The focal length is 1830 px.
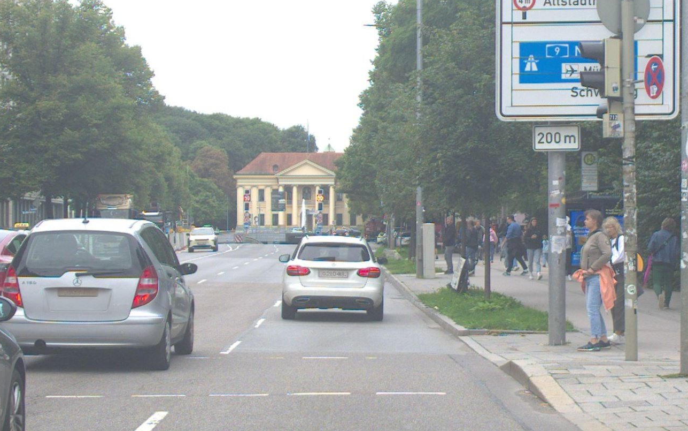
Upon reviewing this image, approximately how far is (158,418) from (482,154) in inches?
842

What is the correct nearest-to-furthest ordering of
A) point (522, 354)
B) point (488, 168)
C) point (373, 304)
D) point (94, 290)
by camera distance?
point (94, 290)
point (522, 354)
point (373, 304)
point (488, 168)

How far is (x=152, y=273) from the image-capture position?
18.1 m

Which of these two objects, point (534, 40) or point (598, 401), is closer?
point (598, 401)

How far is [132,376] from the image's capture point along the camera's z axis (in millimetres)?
17961

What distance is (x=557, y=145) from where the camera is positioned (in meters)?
23.5

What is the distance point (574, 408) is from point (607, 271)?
8284 millimetres

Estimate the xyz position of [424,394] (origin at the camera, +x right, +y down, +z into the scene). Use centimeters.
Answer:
(69, 153, 1571)

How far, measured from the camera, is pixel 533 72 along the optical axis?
23387 mm

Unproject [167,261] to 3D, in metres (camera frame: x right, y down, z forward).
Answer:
(-1.74, 0.45, 18.14)

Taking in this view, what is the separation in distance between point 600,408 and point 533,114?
31.0 ft

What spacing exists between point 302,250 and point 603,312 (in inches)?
341

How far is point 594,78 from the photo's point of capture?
76.4 ft

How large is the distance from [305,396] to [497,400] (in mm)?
1681

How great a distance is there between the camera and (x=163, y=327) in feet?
59.0

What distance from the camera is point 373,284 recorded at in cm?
3064

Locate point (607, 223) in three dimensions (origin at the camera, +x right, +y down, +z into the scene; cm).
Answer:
(328, 10, 2279)

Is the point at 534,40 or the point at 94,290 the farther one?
the point at 534,40

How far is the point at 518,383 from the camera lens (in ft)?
56.2

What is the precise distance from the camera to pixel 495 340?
24.9 m

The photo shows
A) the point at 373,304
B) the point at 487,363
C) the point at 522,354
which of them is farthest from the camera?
the point at 373,304

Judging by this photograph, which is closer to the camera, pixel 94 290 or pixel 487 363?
pixel 94 290

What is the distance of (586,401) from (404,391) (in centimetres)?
200
